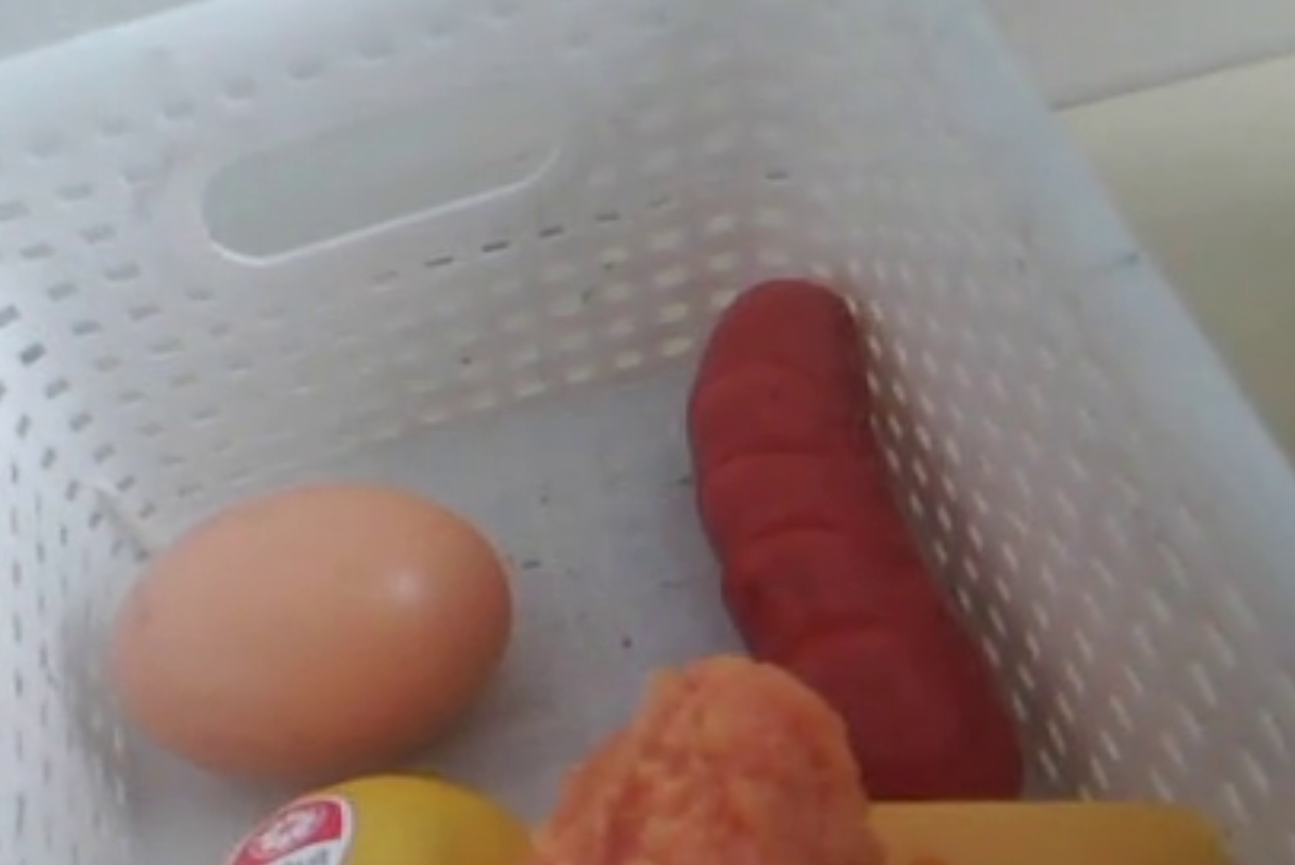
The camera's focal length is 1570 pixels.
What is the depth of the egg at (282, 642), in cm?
22.5
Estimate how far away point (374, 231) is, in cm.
23.7
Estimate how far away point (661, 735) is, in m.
0.16
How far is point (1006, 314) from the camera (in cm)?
18.5
